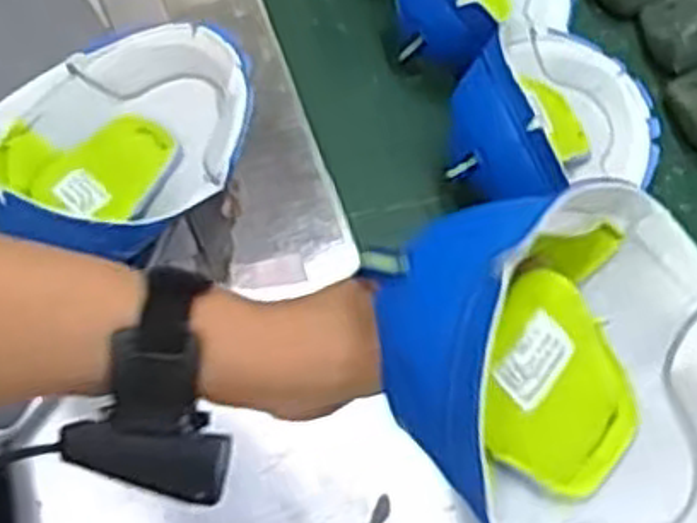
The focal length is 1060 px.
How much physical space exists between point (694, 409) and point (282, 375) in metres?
0.172

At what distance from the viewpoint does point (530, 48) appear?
793 millimetres

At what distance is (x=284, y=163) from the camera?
74.8cm

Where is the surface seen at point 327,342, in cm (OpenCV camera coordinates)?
(-0.8, 3.2, 42.1)

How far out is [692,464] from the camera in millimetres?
444

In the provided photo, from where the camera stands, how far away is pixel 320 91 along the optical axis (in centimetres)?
87.6

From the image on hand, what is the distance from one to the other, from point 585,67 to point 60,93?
0.389 meters

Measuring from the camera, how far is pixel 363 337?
422mm

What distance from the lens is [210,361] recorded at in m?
0.425

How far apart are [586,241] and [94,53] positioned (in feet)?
1.259

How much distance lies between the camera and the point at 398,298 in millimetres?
409

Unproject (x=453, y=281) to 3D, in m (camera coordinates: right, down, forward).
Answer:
(0.039, 0.007, 0.395)

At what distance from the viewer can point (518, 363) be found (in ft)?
1.318

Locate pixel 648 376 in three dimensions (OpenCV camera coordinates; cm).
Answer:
(12.6, 4.9, 44.3)

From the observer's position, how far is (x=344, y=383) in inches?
16.63
